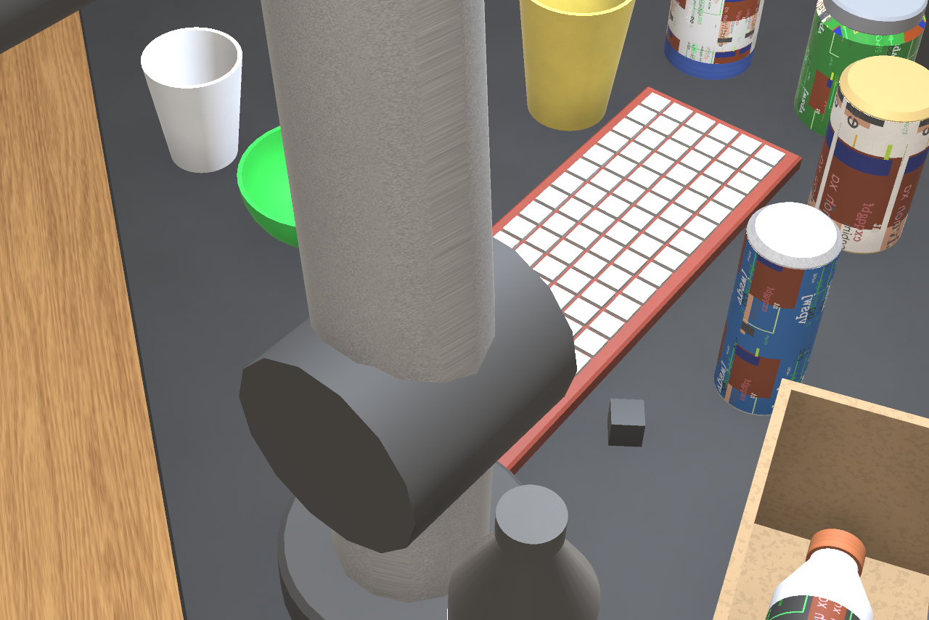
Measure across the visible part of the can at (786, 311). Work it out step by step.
True span ≈ 5.1 cm
Endpoints: (732, 296), (819, 321)
Span in pixels = sqrt((819 - 732)^2 + (321 - 296)^2) = 91 px
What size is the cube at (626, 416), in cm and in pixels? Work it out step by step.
True span ≈ 2.8 cm
Endpoints: (625, 446), (627, 399)
Span in pixels = sqrt((627 - 625)^2 + (446 - 399)^2) = 47 px
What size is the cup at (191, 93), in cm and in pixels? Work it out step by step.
True span ≈ 9.9 cm
Endpoints: (191, 27), (191, 171)
Span in pixels = 171 - 27 = 144 px
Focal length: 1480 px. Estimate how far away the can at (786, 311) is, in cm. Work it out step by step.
Depth = focal length * true span / span in pixels = 1480 * 5.1 / 91 = 82.9 cm
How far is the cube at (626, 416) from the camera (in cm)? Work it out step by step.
Depth = focal length * true span / span in pixels = 1480 * 2.8 / 47 = 88.2 cm
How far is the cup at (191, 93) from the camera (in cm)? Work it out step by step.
Depth = focal length * true span / span in pixels = 1480 * 9.9 / 144 = 101.8 cm
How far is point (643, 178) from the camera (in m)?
1.02
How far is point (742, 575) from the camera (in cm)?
81.7
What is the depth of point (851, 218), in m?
0.97
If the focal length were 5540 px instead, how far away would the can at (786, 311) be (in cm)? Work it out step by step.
Depth = focal length * true span / span in pixels = 5540 * 5.1 / 91 = 310.5 cm
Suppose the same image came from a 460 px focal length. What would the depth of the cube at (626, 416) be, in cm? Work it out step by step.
Depth = focal length * true span / span in pixels = 460 * 2.8 / 47 = 27.4 cm
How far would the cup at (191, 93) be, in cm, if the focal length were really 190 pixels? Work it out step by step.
Depth = focal length * true span / span in pixels = 190 * 9.9 / 144 = 13.1 cm
